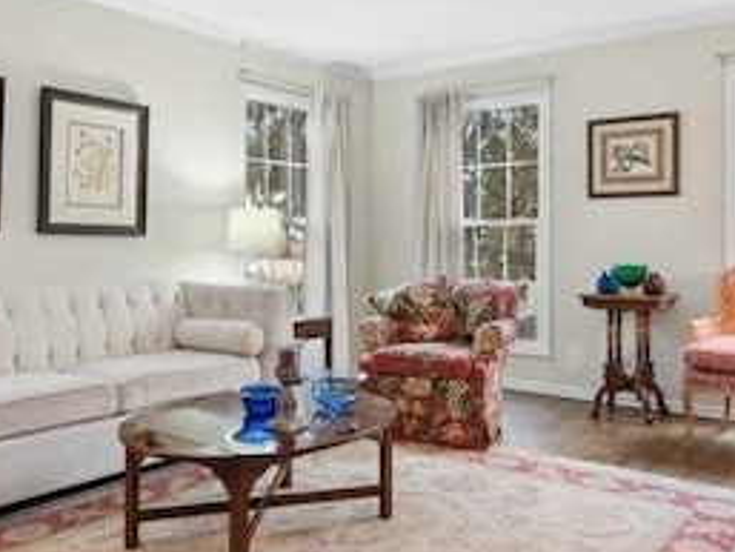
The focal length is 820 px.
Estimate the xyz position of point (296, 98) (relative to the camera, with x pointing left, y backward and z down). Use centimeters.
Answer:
(54, -597, -131)

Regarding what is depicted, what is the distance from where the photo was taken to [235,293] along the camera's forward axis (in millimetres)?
4560

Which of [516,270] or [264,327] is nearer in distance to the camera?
[264,327]

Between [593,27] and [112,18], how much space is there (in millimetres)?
3026

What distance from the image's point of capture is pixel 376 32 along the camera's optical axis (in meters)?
5.45

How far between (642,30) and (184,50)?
2909 millimetres

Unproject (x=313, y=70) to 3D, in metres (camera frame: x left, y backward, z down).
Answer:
(0.42, -6.06, -1.54)

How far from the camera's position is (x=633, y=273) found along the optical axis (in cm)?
513

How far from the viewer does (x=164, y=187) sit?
4966 millimetres

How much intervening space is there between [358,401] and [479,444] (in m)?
1.23

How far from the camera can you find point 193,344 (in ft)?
14.5

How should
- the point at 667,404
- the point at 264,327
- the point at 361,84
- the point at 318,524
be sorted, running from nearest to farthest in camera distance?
the point at 318,524
the point at 264,327
the point at 667,404
the point at 361,84

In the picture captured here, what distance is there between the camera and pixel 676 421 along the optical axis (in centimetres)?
496

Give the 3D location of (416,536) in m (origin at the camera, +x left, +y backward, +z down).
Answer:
(-0.17, -2.97, 0.93)

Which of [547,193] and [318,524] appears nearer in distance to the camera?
[318,524]

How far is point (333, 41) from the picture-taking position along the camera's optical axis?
5.66m

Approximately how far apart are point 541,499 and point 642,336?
196 centimetres

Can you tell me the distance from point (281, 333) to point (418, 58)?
274cm

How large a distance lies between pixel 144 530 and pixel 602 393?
3152 millimetres

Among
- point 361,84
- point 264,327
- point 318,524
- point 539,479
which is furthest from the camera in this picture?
point 361,84

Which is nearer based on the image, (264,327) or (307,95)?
(264,327)

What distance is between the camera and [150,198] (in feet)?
16.0

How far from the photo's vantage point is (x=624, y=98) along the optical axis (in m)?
5.39
